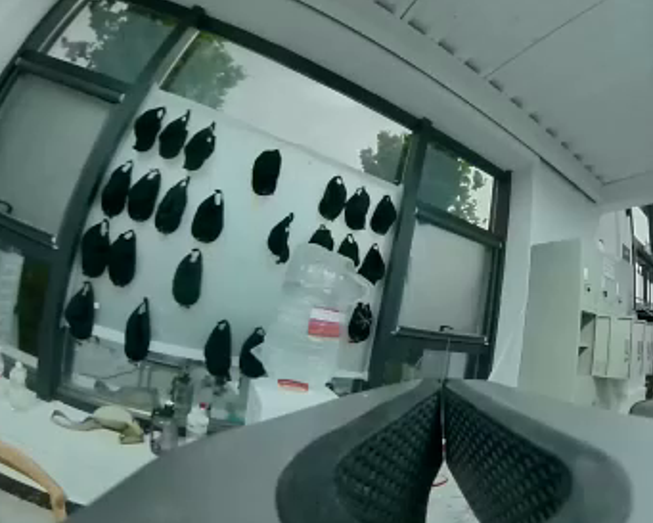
Prompt: Estimate the distance from the camera to pixel (295, 169).
[A] 5.5 feet
[B] 2.5 feet
Response: A

Prompt: What's the depth of pixel (382, 363) in this frame?
[A] 2.2 feet
[B] 3.5 feet
[C] 5.4 feet
Response: C

Prompt: Estimate the distance from the camera to pixel (366, 41).
[A] 7.6 feet
[B] 4.8 feet
[C] 3.1 feet
Response: B

Prompt: So how far away from us is pixel (403, 73) in this picture?
[A] 13.6 feet
[B] 8.4 feet
[C] 5.1 feet
[D] 22.2 feet
Response: C

Prompt: What depth does the camera see pixel (565, 380) at?
[A] 2.3 feet
[B] 4.1 feet
Response: B

Prompt: From the viewpoint of this shot, is pixel (247, 284) under 3 feet away?
[A] Yes
[B] No
Response: B

